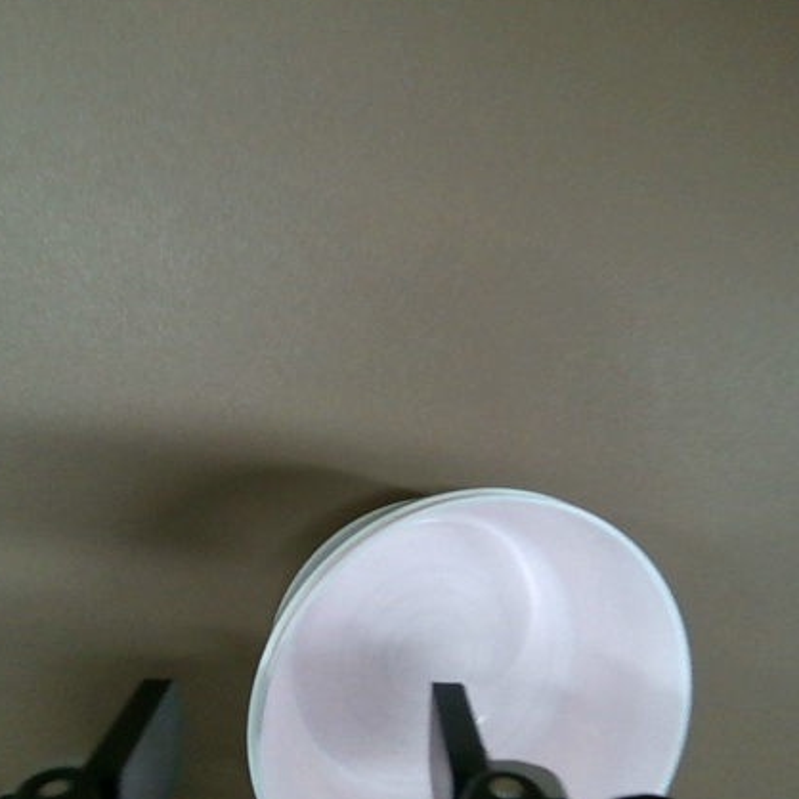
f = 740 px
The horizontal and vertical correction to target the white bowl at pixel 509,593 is 5.9 cm right and 1.0 cm up.
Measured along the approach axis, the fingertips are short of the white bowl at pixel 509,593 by 6.1 cm.
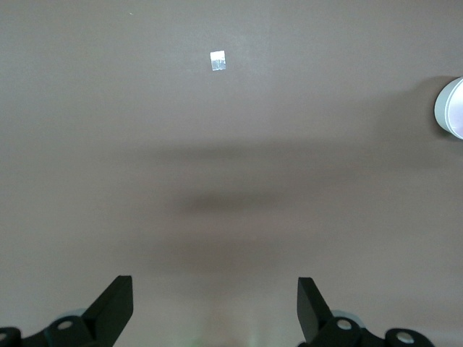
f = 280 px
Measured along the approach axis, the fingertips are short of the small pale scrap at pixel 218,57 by 33.4 cm.
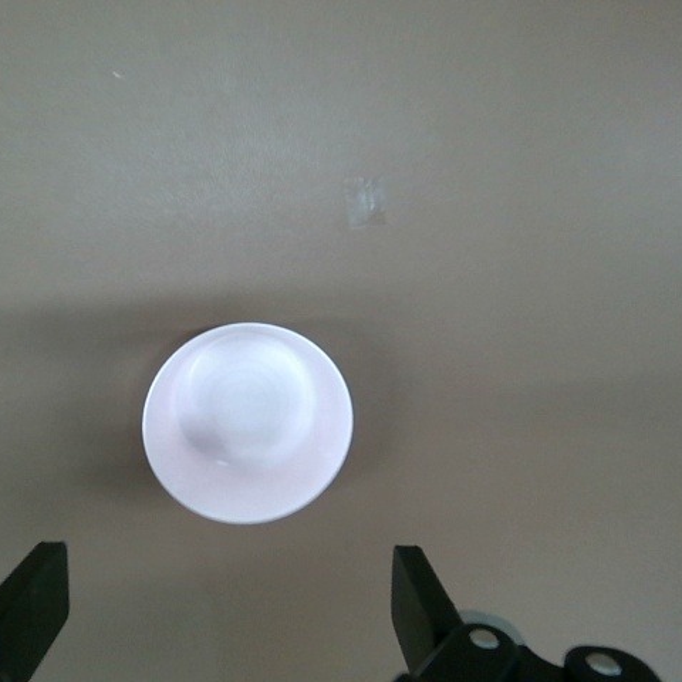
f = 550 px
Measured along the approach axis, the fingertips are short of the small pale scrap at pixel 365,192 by 18.6 cm.
